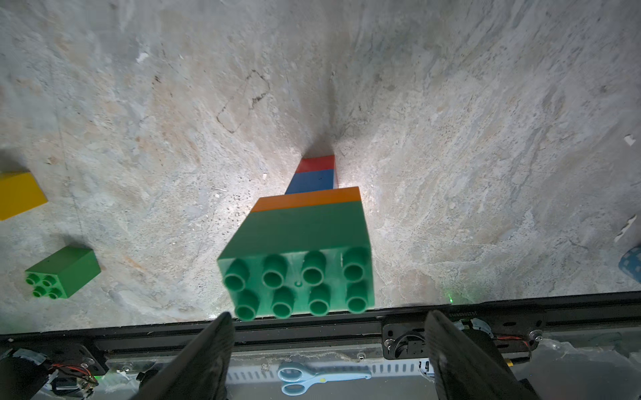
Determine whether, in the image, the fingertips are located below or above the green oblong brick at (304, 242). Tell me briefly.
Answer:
The fingertips appear below the green oblong brick at (304, 242) in the image.
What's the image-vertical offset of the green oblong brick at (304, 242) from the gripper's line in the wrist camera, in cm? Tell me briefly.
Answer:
Looks like 3.0 centimeters up.
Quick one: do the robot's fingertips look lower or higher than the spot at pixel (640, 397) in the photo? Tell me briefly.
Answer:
In the photo, the robot's fingertips appear higher than the spot at pixel (640, 397).
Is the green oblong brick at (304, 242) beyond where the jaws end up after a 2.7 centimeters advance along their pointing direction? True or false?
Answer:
False
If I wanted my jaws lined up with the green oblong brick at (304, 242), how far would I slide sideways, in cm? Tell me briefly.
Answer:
Should be 1.0 centimeters left.
